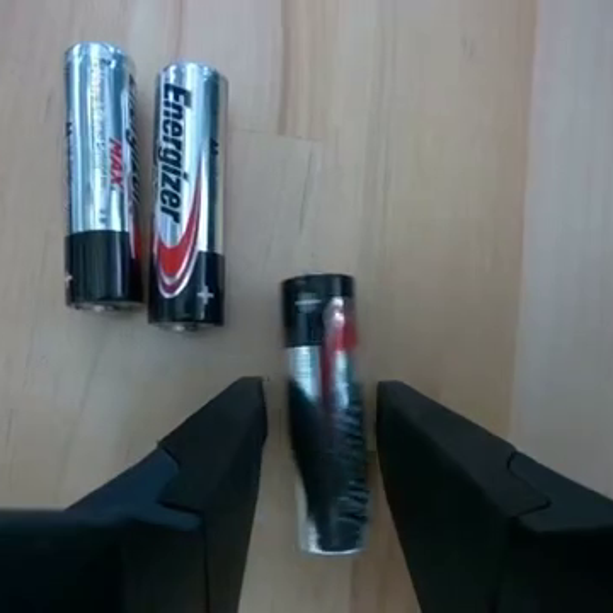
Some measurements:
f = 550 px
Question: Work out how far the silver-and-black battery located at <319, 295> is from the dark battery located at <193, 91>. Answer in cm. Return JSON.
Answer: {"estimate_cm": 3.8}

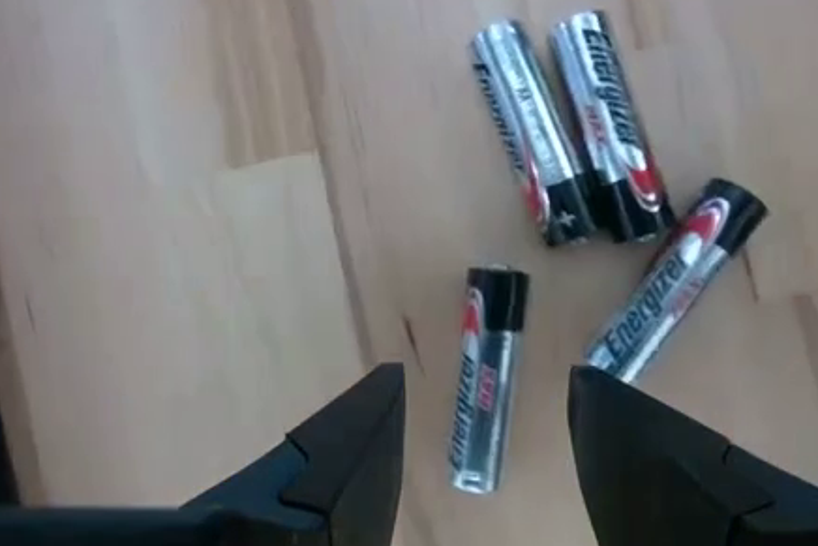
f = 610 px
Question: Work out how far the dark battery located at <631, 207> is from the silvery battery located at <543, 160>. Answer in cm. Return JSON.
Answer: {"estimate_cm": 2.1}

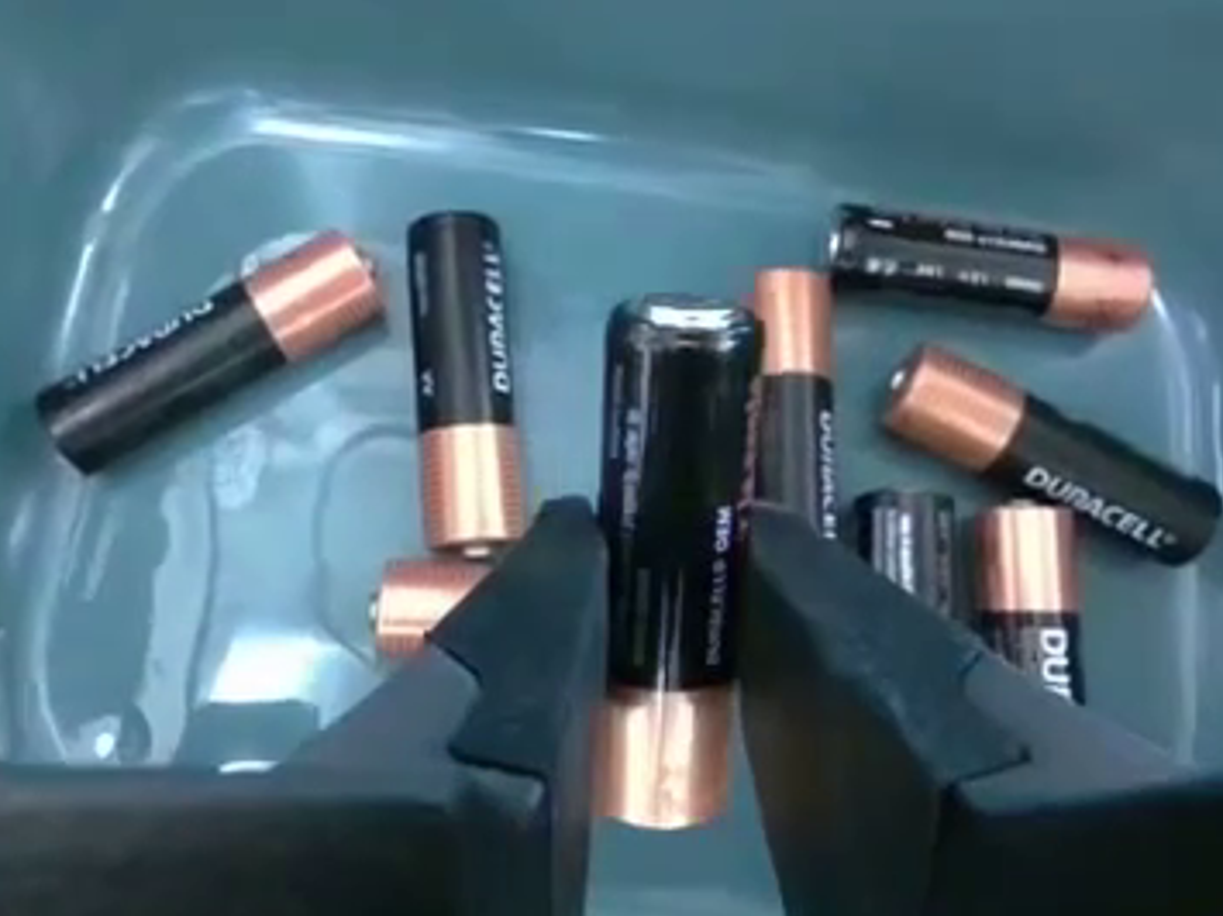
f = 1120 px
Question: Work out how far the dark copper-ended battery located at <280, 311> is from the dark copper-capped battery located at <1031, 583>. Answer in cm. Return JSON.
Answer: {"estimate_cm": 11.1}

